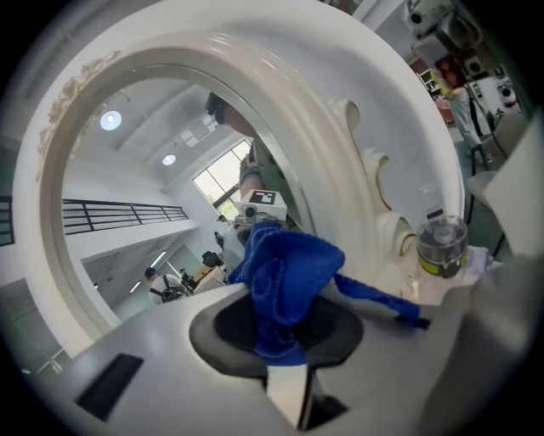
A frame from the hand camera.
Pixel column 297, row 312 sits 7 cm from the camera.
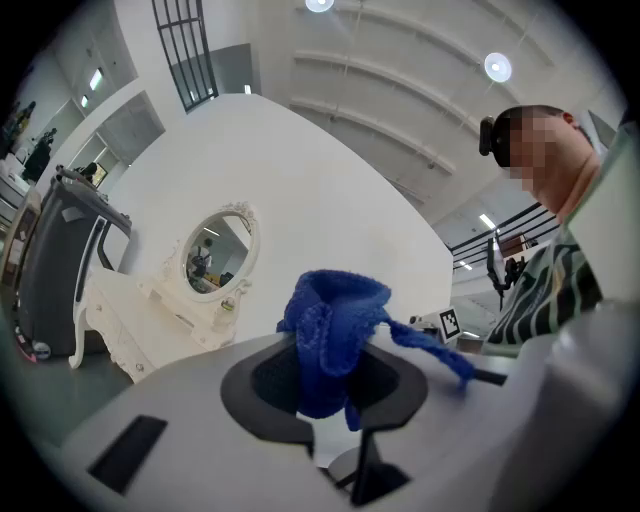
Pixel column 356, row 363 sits 8 cm from the camera.
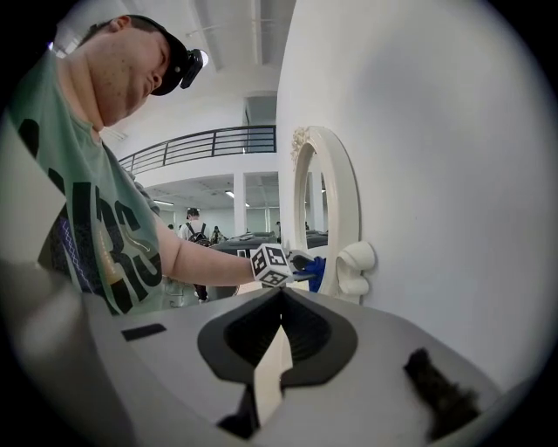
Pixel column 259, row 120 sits 329 cm from the camera.
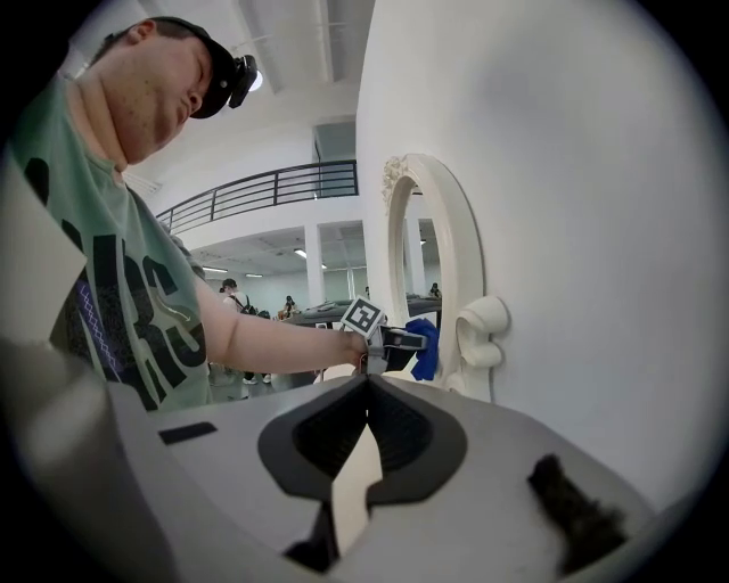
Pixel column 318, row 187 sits 286 cm from the camera.
